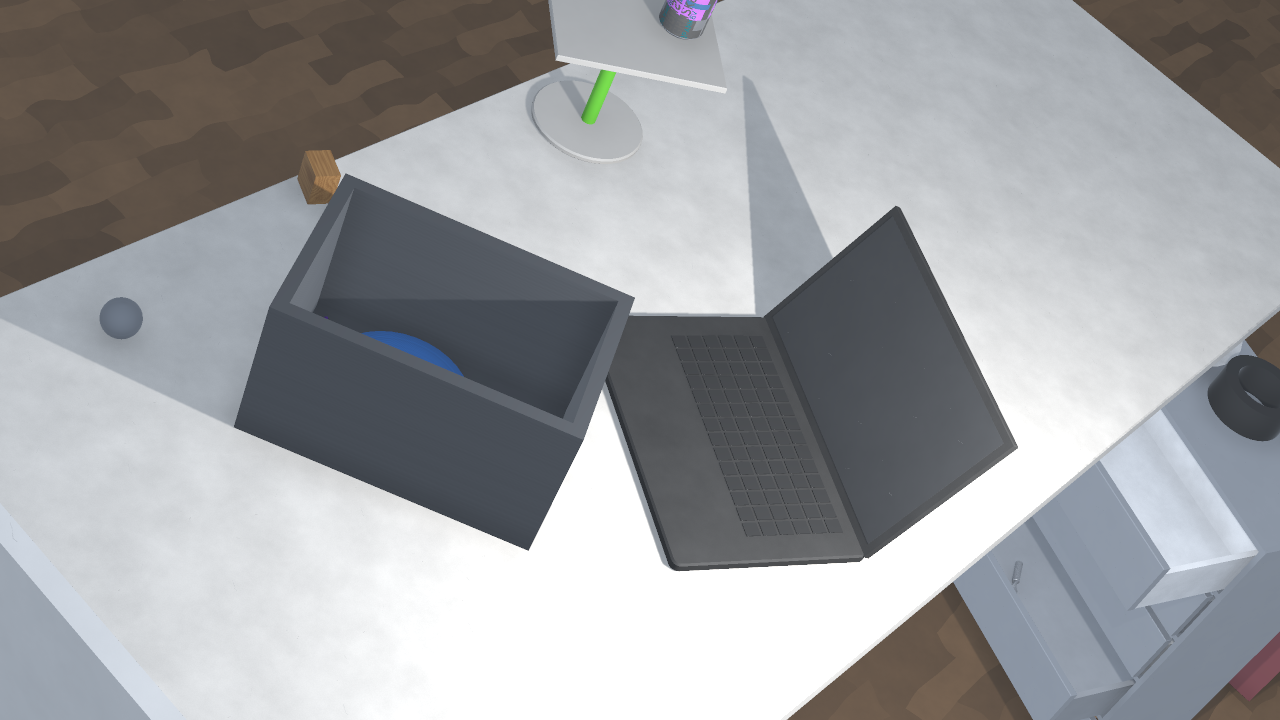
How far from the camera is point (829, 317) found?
2100mm

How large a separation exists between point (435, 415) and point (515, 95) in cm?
64.6

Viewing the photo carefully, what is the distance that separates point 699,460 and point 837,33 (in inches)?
33.14

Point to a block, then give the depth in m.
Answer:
[318, 176], 2.034 m

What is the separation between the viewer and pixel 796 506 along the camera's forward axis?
1.991 metres

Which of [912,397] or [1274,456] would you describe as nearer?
[912,397]

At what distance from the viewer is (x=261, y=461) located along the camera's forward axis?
1.819 metres

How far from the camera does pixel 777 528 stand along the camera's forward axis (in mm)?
1964

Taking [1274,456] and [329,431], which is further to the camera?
[1274,456]

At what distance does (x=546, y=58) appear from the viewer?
3.569 m

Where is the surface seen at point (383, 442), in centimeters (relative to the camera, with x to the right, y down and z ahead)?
(-23.6, 7.6, 180.0)

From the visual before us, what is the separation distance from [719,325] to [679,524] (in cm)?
29.3

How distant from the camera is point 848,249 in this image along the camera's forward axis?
2.109 meters

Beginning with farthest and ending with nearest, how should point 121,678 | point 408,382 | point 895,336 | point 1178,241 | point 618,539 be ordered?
point 1178,241 > point 895,336 > point 618,539 > point 408,382 > point 121,678

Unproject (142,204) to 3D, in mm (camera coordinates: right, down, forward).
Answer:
(-761, -238, 2997)

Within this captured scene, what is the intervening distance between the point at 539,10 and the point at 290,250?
1.743 metres

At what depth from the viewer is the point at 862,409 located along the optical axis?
203.3 centimetres

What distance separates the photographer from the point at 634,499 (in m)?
1.942
